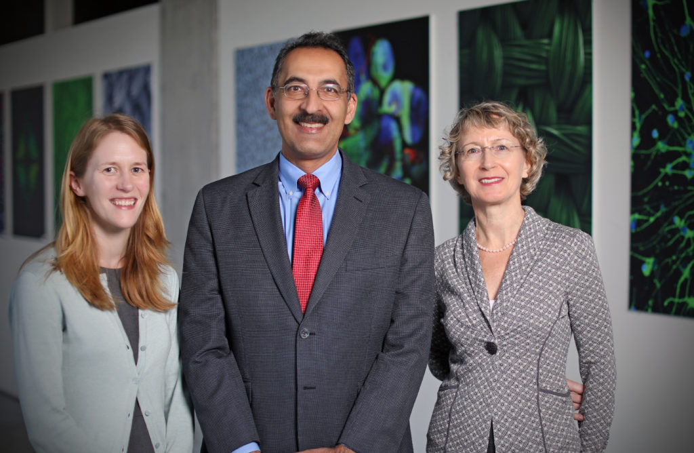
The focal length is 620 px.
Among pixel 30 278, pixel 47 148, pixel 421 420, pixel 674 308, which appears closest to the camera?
pixel 30 278

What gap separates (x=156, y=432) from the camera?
1.84 metres

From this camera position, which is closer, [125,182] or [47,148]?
[125,182]

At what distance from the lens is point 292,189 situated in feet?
6.47

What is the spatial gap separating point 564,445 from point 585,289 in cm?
48

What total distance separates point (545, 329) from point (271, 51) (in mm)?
3206

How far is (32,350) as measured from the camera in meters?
1.68

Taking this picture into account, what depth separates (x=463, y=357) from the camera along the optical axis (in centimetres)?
193

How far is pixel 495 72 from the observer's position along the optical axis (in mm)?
3227

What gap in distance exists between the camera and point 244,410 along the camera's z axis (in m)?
1.80

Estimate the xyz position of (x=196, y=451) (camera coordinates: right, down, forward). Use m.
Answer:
(-1.10, 1.66, 4.58)

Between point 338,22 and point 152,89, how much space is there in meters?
2.19

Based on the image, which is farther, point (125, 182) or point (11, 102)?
point (11, 102)

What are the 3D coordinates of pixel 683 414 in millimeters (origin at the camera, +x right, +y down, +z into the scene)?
(1465, 819, 2709)

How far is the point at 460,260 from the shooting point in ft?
6.67

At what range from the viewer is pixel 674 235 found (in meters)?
2.69

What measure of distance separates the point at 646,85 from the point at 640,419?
4.93 feet

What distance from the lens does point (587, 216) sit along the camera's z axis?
296cm

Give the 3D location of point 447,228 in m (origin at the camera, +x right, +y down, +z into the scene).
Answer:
(0.57, 0.01, 3.51)

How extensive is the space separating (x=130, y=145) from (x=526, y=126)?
4.11 feet

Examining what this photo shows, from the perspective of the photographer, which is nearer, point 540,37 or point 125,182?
point 125,182

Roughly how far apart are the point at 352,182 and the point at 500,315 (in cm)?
61

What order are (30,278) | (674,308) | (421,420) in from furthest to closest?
(421,420)
(674,308)
(30,278)
